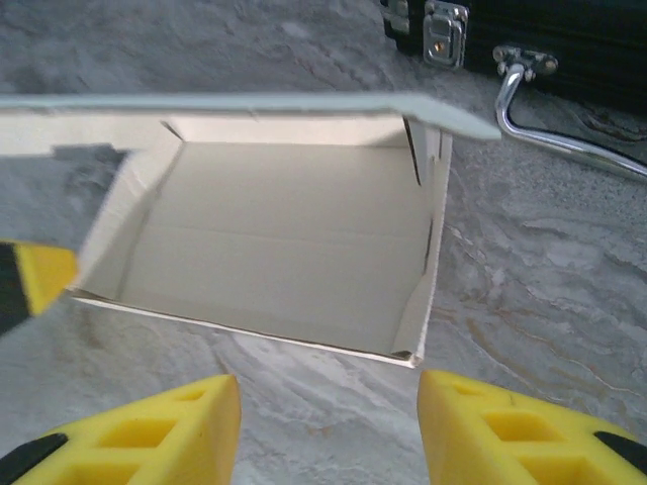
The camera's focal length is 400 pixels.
Question: Depth reading at pixel (442, 18)?
Answer: 225 millimetres

Question: Depth reading at the table @ (527, 282)?
Answer: 193 millimetres

Question: Depth reading at pixel (379, 124)?
Answer: 247 millimetres

Question: Depth reading at pixel (72, 349)?
Answer: 241 millimetres

Question: Depth reading at pixel (320, 287)?
Answer: 219 millimetres

Question: Depth reading at pixel (320, 386)?
Answer: 195 millimetres

Question: What's the distance from my viewpoint to pixel (587, 318)?
Answer: 179 millimetres

